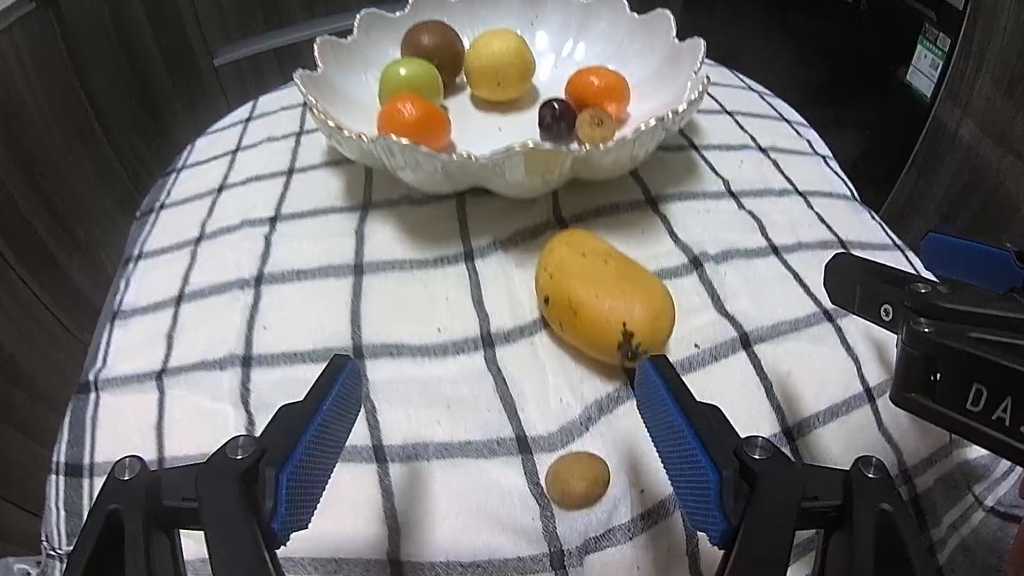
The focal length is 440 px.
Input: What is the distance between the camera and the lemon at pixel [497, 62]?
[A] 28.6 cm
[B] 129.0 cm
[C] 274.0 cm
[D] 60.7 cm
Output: A
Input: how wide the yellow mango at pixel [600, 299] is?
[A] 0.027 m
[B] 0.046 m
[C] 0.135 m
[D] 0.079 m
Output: B
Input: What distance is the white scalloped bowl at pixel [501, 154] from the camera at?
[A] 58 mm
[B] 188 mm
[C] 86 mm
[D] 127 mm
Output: B
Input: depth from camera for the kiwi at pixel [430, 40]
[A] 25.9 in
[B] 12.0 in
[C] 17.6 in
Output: B
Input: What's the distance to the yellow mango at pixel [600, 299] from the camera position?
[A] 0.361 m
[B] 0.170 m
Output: B
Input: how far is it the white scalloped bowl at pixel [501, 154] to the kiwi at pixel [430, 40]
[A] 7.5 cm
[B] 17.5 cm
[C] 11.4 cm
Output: B
